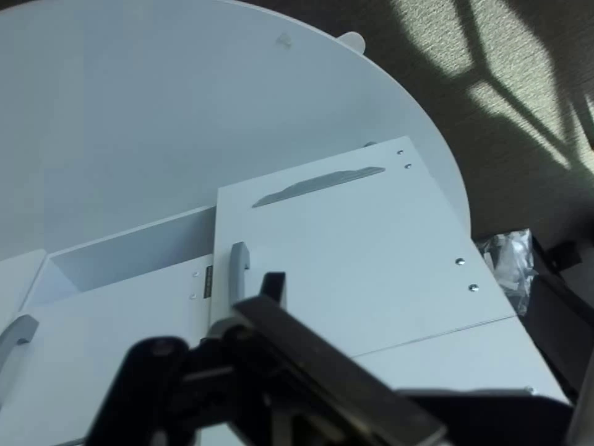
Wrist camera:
Q1. depth of the round white worktop located at <111, 92>
Answer in a sentence.
A1. The camera sees the round white worktop located at <111, 92> at a depth of 558 mm.

Q2. what depth is point <388, 297> at
Answer in a sentence.
A2. The distance from the camera to point <388, 297> comes out to 376 mm.

Q3. Does point <219, 296> fall at a range of less than 600 mm from the camera? (yes/no)
A3. yes

Q4. Is point <474, 412> less than 200 mm from the camera? (yes/no)
A4. yes

Q5. Say the depth of point <292, 422>. Tell me briefly.
A5. Point <292, 422> has a depth from the camera of 93 mm.

Q6. Estimate how far from the lens point <421, 251> is. Answer in a sentence.
A6. The estimated depth of point <421, 251> from the camera is 403 mm.

